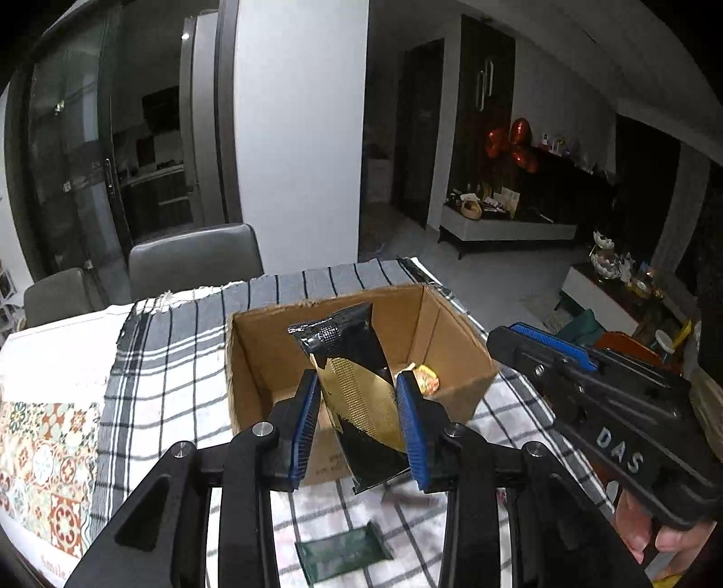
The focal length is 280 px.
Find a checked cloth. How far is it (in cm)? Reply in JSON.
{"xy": [166, 382], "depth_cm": 36.0}
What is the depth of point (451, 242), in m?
2.49
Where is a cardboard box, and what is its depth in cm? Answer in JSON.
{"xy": [418, 327], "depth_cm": 36.6}
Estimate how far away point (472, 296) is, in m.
1.85
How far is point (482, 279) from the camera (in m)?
2.05
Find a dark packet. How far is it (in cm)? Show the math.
Position in the image: (342, 346)
Edge pixels: (327, 408), (392, 381)
Apparent span = √((392 - 327)² + (408 - 381)²) = 70 px
True span ≈ 3.1 cm
Depth = focal length × true span / apparent span = 280 × 3.1 / 70 = 12.4 cm
